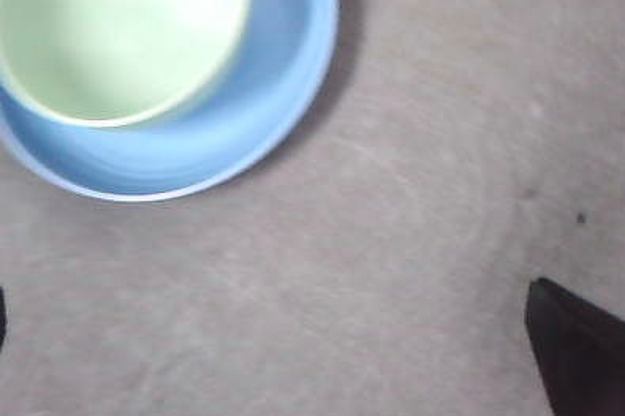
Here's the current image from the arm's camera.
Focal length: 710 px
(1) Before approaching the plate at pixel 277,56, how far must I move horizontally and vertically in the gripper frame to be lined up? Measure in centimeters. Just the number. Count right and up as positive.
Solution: 0.6, -2.6
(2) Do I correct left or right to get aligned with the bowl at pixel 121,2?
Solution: left
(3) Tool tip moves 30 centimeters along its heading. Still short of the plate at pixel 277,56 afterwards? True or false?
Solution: false
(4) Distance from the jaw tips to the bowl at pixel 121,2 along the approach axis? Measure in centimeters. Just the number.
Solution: 29.8
